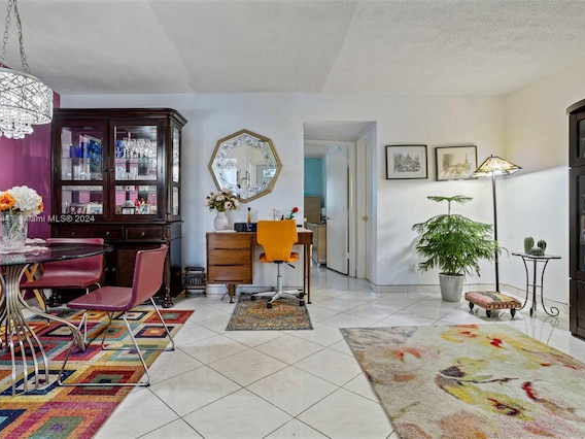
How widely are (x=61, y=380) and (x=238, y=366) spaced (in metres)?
1.05

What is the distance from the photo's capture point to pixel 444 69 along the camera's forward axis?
3216mm

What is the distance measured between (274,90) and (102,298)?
297cm

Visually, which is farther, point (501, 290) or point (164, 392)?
point (501, 290)

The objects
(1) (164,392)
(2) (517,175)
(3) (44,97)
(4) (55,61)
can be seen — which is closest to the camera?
(1) (164,392)

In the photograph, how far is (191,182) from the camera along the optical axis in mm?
3969

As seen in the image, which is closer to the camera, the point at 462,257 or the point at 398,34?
the point at 398,34

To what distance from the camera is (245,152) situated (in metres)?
3.96

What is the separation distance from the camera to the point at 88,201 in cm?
348

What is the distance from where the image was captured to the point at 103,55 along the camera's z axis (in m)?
2.90

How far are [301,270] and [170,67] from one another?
2.78m

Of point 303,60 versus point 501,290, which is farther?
point 501,290

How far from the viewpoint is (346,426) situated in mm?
1454

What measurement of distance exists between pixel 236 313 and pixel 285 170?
1876 mm

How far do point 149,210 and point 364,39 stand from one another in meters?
2.81

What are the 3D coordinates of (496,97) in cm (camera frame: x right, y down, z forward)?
(267, -159, 397)

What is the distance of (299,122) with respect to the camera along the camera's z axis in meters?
3.95

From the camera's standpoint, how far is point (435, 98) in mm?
3964

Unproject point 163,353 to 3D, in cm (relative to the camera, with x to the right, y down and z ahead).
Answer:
(-94, 97, 221)

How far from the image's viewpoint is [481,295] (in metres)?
3.15

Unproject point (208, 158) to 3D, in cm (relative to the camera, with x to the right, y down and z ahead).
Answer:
(-109, -80, 396)

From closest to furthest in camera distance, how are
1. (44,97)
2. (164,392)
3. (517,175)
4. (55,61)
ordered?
(164,392) → (44,97) → (55,61) → (517,175)

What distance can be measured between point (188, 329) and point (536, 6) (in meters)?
3.72
